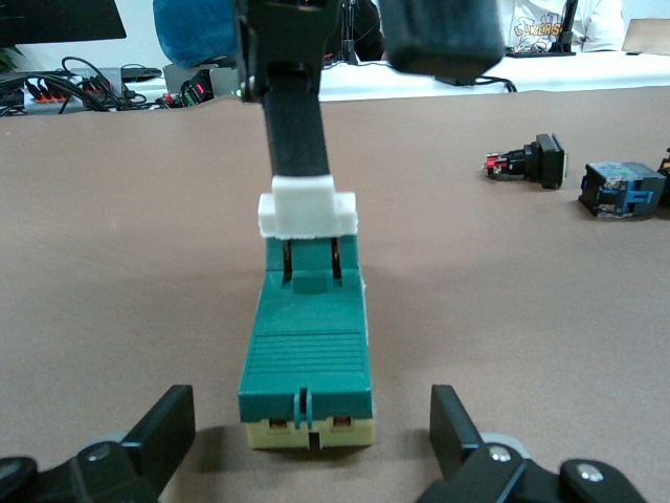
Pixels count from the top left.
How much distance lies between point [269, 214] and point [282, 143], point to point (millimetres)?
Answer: 30
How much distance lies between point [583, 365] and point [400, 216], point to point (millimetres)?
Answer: 160
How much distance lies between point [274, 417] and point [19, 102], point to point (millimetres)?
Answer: 852
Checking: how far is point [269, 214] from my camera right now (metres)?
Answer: 0.173
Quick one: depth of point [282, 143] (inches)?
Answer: 6.6
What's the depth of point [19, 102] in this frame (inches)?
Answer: 27.8
